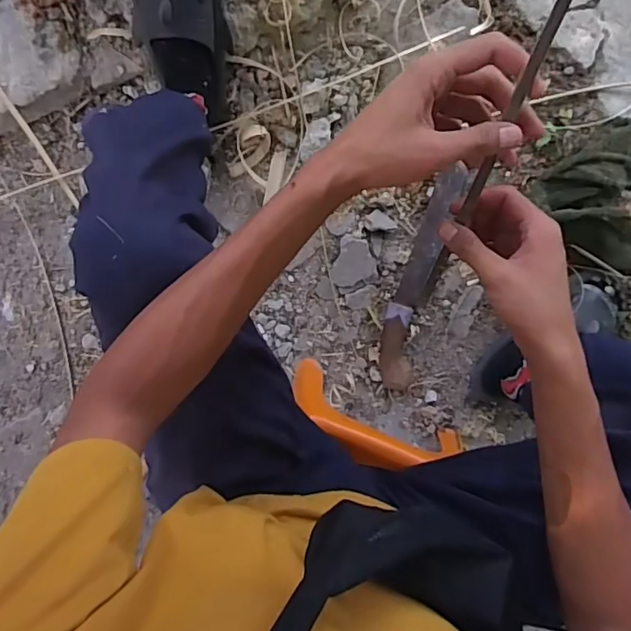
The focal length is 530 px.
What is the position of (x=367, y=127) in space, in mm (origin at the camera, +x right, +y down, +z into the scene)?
(37, -133, 374)

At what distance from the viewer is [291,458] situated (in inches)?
25.15

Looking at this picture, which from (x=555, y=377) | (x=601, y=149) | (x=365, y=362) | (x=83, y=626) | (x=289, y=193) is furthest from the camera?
(x=365, y=362)

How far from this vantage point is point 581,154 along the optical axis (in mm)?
818

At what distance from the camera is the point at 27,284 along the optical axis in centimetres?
101.7

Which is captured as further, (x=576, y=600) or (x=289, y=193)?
(x=576, y=600)

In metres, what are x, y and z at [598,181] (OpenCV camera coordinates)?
(0.432, -0.205, 0.802)

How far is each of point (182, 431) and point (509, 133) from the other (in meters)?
0.398

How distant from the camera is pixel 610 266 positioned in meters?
0.854

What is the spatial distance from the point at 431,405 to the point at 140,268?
2.268 ft

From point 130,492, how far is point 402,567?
0.234 m

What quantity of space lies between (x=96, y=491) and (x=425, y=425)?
72.3 cm

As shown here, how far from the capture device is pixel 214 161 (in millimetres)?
940

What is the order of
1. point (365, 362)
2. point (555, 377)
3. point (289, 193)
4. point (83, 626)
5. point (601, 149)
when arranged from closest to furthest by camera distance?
point (83, 626), point (289, 193), point (555, 377), point (601, 149), point (365, 362)

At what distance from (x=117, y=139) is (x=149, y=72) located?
0.402 m

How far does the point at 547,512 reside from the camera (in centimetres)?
47.7

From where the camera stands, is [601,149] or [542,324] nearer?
[542,324]

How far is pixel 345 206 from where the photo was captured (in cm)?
91.5

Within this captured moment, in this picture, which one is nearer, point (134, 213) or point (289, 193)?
point (289, 193)

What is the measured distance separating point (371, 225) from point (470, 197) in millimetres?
482

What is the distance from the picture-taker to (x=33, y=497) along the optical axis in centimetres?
35.4

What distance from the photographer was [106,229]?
42.3 centimetres

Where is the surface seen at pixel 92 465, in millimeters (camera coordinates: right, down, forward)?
(-157, 106, 370)
